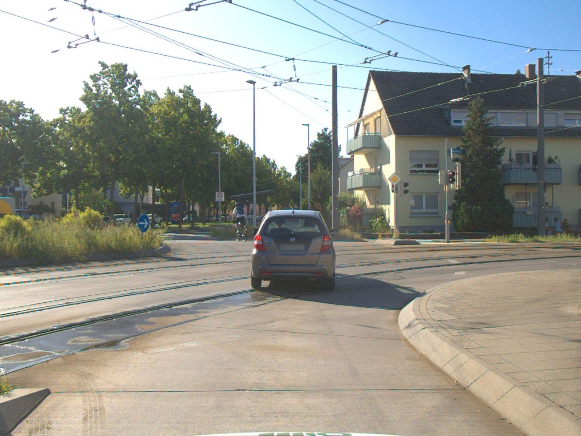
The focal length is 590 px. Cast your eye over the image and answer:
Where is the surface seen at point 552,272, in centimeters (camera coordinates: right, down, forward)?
(586, 115, 1327)

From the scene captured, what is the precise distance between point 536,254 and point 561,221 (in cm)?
1734

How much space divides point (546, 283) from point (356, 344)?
5413 millimetres

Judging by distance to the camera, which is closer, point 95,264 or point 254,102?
point 95,264

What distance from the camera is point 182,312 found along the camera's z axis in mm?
9005

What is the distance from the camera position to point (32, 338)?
277 inches

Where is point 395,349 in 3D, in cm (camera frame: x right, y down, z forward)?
(122, 145, 683)

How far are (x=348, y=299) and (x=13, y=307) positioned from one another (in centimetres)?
563

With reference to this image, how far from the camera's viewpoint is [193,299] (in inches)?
401

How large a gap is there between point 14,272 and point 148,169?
1450 inches

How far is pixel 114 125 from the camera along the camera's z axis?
154 feet

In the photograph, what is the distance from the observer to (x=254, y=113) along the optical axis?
34.1 metres

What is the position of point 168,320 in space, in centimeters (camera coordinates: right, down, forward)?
(-176, 141, 841)

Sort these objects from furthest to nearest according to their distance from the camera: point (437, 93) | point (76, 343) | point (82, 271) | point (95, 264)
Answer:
point (437, 93) > point (95, 264) > point (82, 271) > point (76, 343)

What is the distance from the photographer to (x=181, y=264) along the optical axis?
16.5 m

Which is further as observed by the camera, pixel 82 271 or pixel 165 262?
pixel 165 262

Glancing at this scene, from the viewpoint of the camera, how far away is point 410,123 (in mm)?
40792

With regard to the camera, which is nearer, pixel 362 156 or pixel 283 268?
pixel 283 268

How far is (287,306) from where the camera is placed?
960 cm

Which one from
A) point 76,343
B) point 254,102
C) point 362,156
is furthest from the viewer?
point 362,156

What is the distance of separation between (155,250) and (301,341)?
497 inches

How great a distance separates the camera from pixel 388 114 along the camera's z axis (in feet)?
136

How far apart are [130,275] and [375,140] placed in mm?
31668
